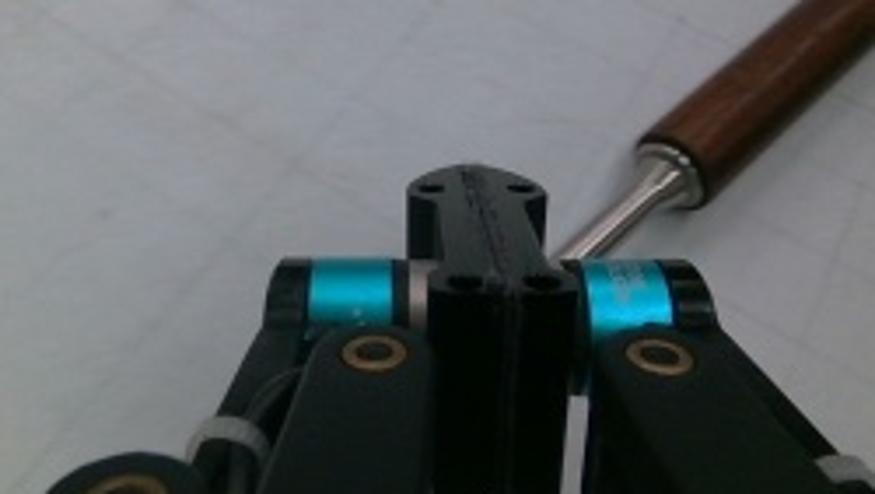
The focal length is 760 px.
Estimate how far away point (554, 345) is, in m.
0.075
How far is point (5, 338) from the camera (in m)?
0.130
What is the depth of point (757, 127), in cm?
14.6
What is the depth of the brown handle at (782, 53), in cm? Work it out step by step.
Physical size: about 1.6 cm
Edges: (764, 32), (817, 93)
Size in pixels = sqrt((817 - 764)^2 + (93 - 32)^2) = 81 px
Distance from the camera = focal length * physical size / size in pixels = 760 * 1.6 / 81 = 15.0 cm
